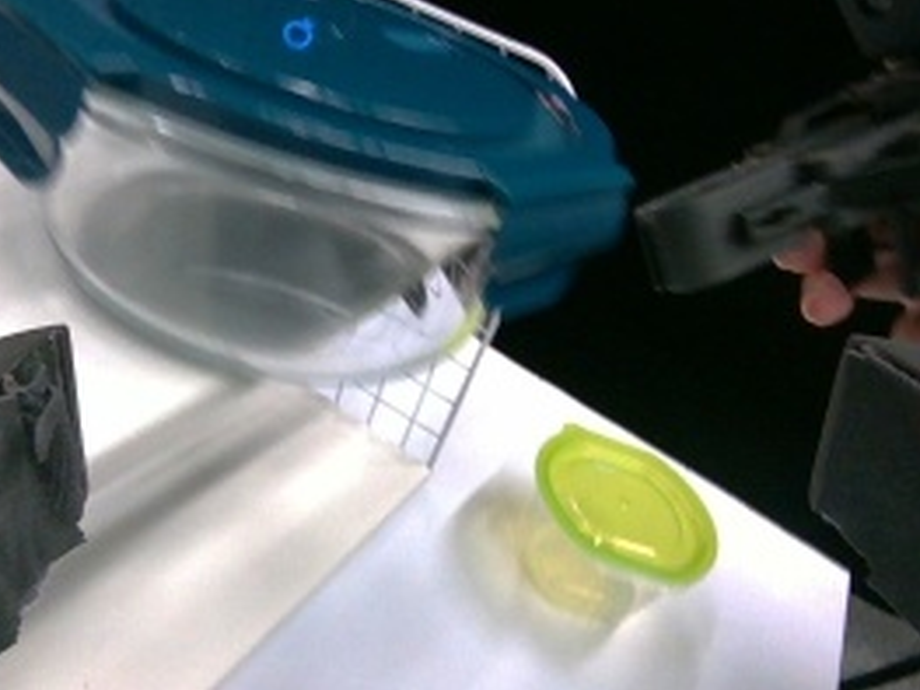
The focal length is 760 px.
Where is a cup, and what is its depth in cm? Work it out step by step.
Position in the image: (617, 506)
Opposite edges: (535, 509), (709, 563)
Size in the image = √((709 − 535)² + (563 − 509)²) = 182 px
Actual size ≈ 9.4 cm
Depth = focal length × actual size ÷ size in the image = 760 × 9.4 ÷ 182 = 39.3 cm
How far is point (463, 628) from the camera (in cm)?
38.7
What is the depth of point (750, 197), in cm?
21.0
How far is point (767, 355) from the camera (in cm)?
109.7
